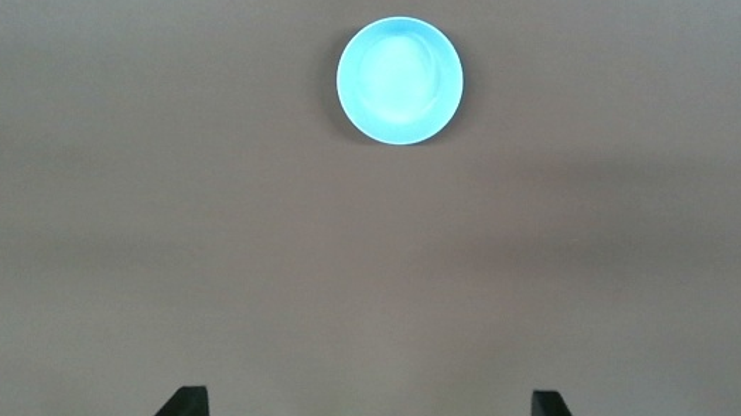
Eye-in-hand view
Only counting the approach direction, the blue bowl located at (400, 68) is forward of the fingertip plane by 16 inches.
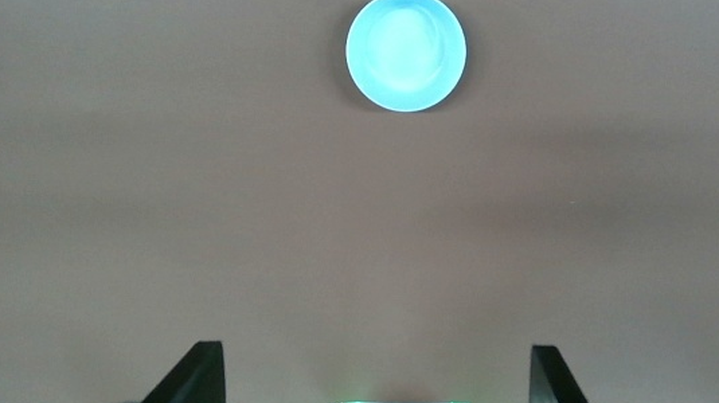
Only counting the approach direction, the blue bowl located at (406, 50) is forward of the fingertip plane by 16 inches.
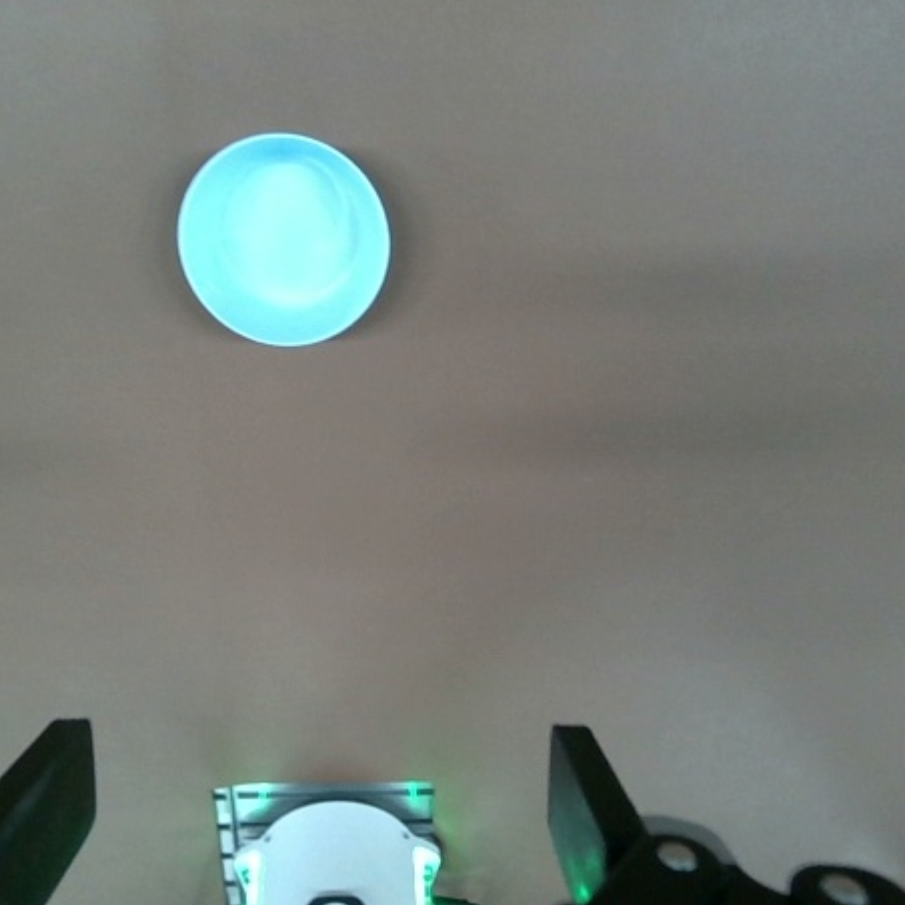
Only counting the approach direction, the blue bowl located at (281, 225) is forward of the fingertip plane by 13 inches.
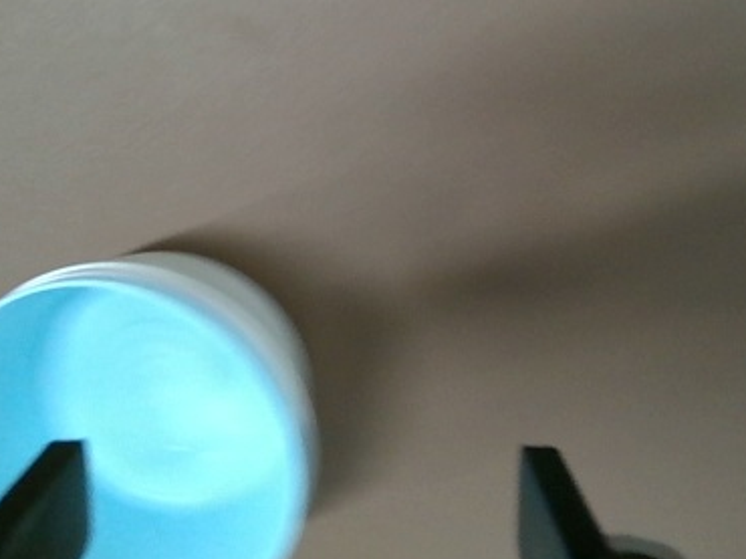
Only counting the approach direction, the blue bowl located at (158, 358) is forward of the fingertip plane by 5 inches.
